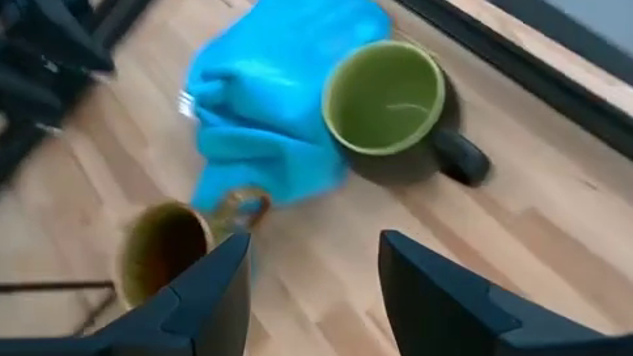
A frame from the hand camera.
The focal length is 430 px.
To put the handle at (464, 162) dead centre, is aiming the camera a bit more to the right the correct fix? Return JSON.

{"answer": "yes"}

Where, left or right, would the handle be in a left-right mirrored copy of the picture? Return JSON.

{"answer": "left"}

